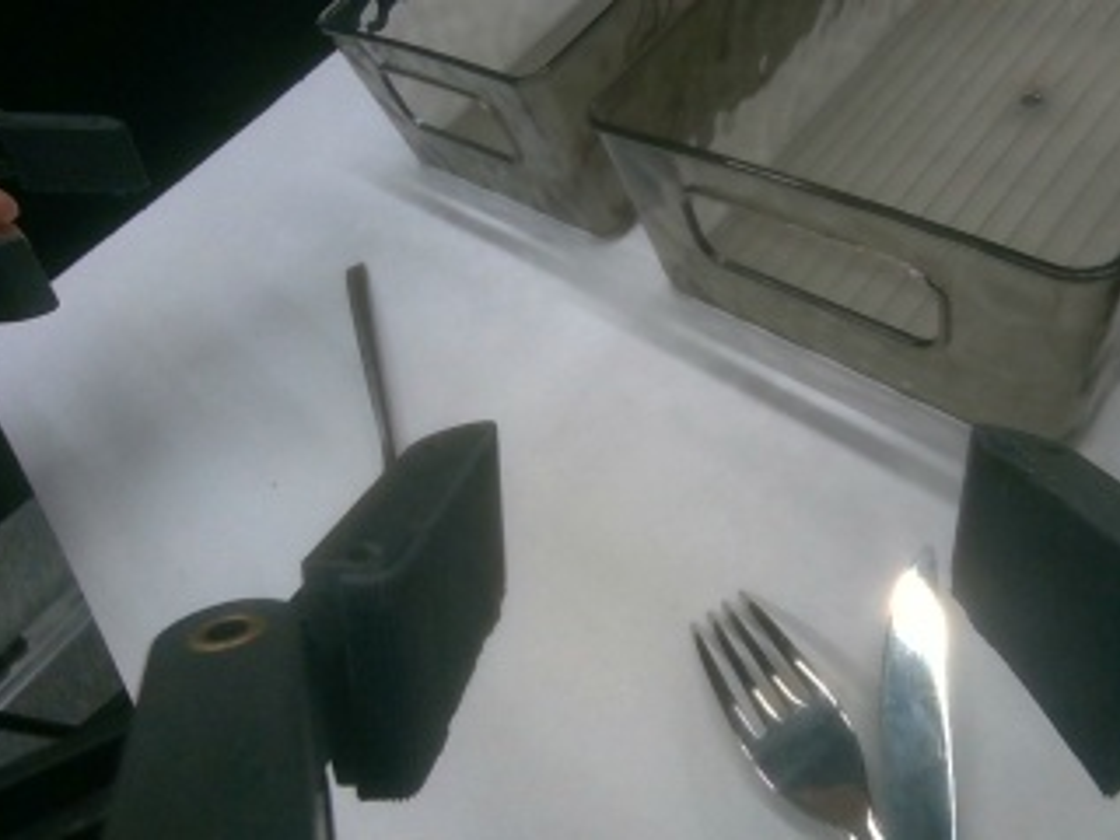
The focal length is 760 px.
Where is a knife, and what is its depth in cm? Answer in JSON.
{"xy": [915, 708], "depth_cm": 17.7}
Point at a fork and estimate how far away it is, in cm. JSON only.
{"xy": [789, 719], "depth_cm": 18.1}
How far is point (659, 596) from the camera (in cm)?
22.1
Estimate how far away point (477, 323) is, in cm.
30.8
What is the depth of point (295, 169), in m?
0.419
